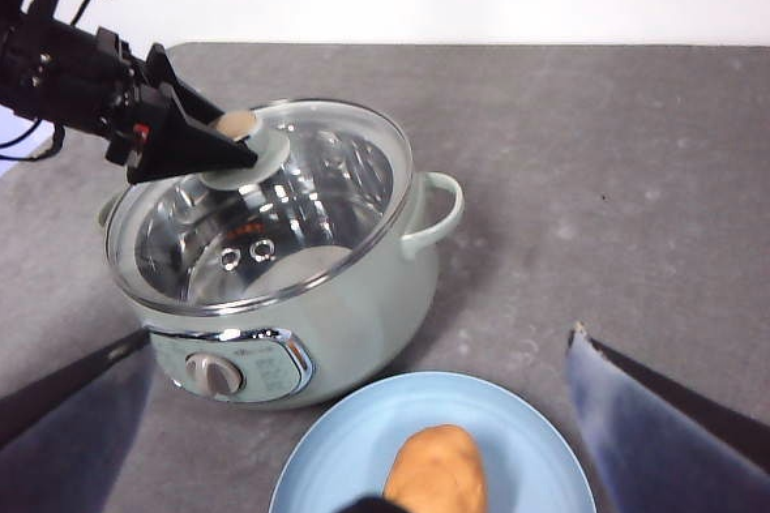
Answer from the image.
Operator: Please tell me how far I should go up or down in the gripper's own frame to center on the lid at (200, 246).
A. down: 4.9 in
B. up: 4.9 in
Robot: A. down: 4.9 in
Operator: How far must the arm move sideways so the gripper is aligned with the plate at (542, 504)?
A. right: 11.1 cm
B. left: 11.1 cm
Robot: A. right: 11.1 cm
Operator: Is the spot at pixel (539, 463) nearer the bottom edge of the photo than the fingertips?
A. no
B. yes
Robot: B. yes
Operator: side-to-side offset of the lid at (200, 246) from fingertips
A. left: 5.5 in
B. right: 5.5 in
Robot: A. left: 5.5 in
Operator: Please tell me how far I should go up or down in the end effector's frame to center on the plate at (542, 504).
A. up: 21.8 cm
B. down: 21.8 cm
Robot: B. down: 21.8 cm
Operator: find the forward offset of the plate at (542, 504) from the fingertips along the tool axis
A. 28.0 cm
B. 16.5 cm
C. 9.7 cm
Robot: B. 16.5 cm
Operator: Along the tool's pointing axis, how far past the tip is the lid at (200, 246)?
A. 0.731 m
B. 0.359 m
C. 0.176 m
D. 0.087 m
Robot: B. 0.359 m
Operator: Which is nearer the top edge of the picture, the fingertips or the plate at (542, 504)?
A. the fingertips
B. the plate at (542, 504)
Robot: A. the fingertips
